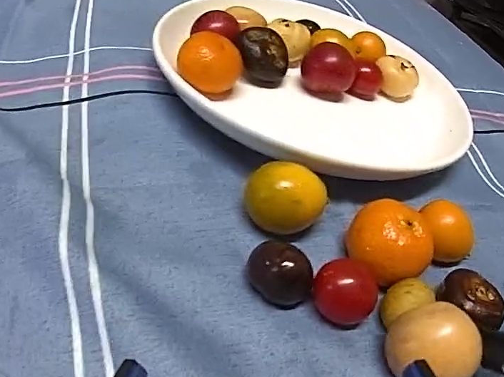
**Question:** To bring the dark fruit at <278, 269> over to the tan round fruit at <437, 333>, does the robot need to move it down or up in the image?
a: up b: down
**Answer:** b: down

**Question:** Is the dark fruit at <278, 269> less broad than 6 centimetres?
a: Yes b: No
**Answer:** a: Yes

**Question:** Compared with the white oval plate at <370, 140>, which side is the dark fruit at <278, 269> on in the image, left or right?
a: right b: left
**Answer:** b: left

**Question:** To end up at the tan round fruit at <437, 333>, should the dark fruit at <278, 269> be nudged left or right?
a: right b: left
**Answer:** a: right

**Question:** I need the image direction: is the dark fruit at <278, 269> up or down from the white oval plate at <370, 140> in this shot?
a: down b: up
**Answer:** a: down

